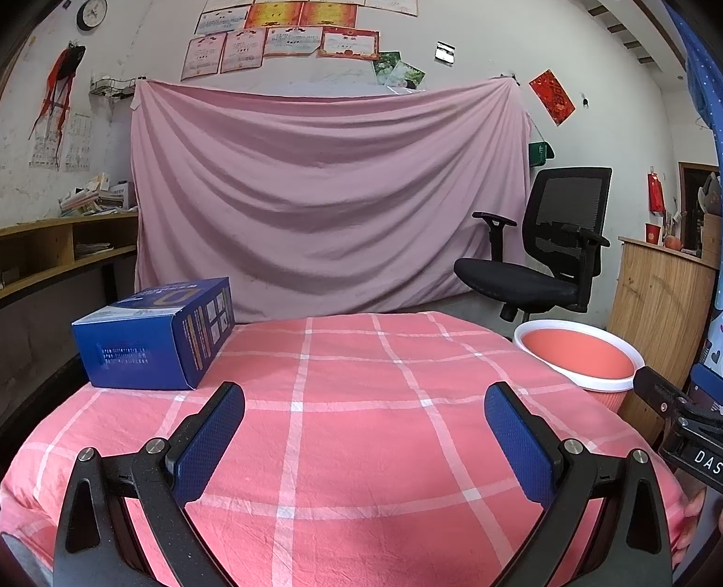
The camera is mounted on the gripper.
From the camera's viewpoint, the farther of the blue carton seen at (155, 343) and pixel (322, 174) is pixel (322, 174).
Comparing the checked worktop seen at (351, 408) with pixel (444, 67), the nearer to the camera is the checked worktop seen at (351, 408).
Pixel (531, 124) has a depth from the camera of 111 centimetres.
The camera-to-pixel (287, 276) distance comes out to 110 centimetres.
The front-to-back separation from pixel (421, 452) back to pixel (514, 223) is 96 centimetres.
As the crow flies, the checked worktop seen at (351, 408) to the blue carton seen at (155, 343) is 18 centimetres.
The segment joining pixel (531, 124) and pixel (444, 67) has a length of 53 centimetres.
